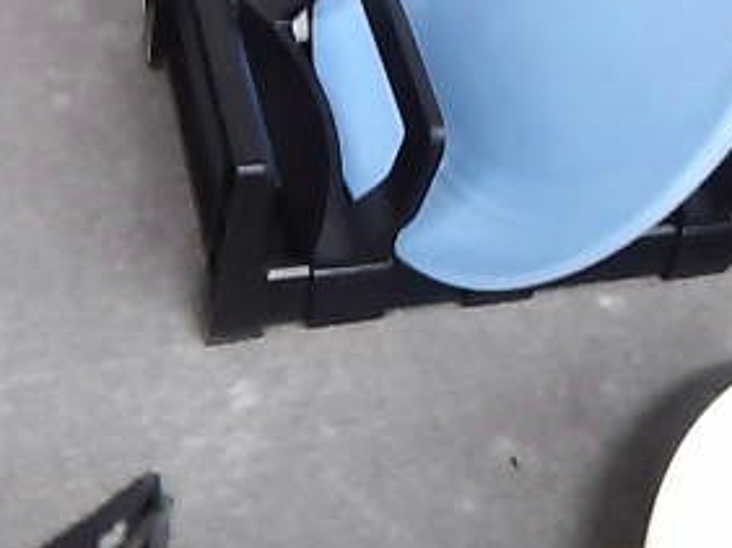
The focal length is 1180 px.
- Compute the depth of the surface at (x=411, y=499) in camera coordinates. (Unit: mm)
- Approx. 333 mm
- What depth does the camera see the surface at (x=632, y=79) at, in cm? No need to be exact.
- Approx. 31 cm
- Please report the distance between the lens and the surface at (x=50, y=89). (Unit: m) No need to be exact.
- Approx. 0.39 m
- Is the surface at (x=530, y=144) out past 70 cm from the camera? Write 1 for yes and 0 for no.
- 0
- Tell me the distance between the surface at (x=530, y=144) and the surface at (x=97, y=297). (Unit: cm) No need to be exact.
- Approx. 13 cm
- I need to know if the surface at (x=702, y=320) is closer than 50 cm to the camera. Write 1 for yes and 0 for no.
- 1
